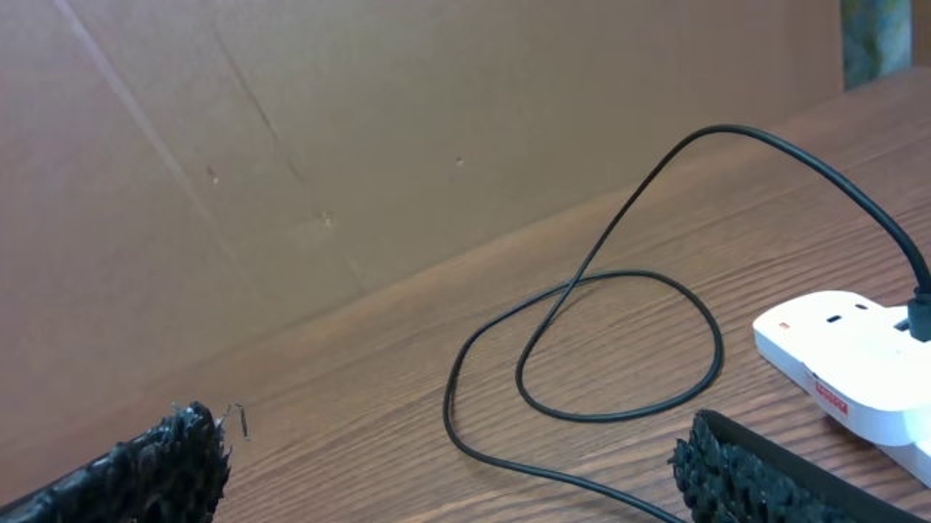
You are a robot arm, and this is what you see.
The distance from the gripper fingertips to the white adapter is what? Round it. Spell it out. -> nine inches
